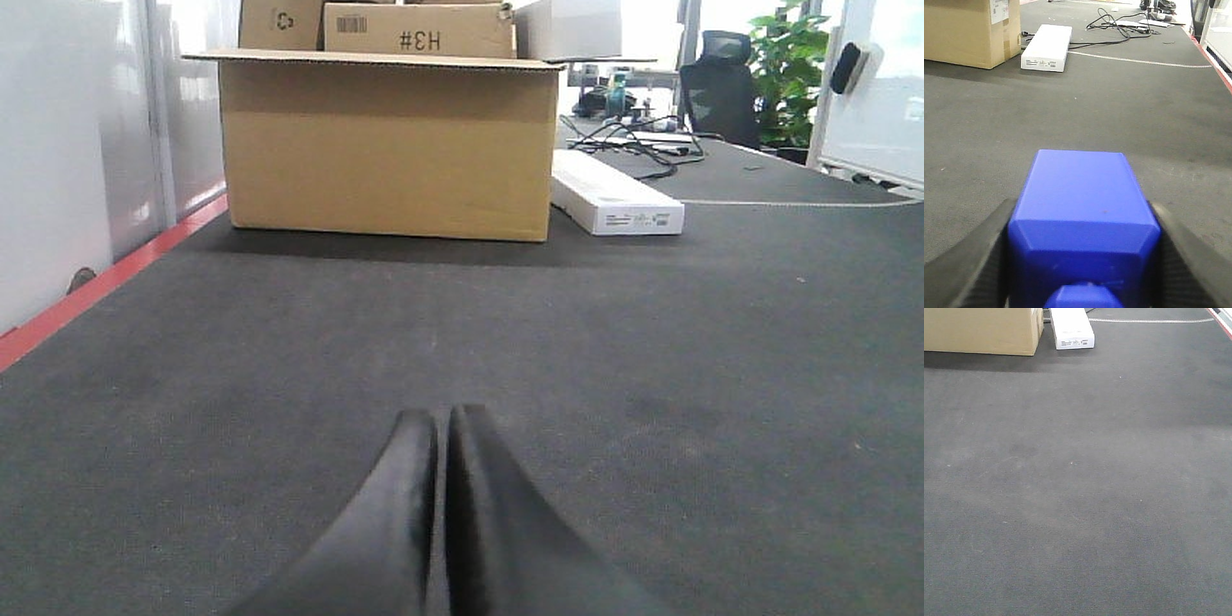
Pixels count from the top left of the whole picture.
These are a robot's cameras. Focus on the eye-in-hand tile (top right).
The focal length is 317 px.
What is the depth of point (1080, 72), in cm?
105.1
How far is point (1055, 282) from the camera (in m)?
0.09
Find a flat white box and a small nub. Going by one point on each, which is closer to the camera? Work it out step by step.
Flat white box: at (1046, 47), depth ≈ 111.1 cm
Small nub: at (1080, 297), depth ≈ 8.3 cm
Compare the depths: 8.3 < 111.1
Answer: small nub
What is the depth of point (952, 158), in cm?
55.2
